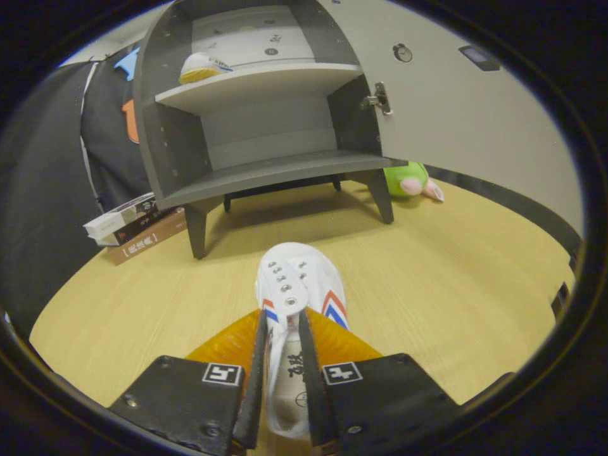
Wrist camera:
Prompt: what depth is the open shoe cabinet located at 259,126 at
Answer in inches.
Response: 18.6 in from the camera.

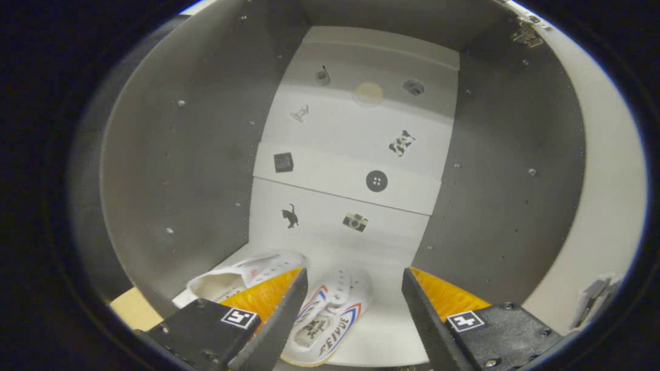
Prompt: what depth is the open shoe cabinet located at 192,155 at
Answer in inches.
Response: 8.5 in from the camera.

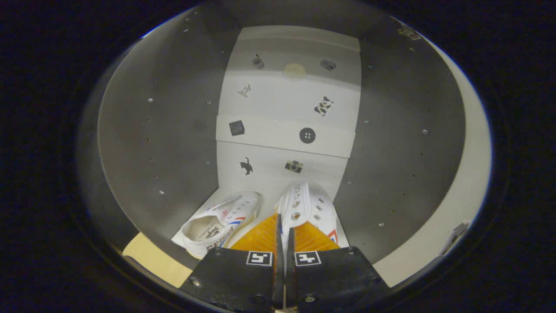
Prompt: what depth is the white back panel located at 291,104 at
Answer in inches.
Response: 12.8 in from the camera.

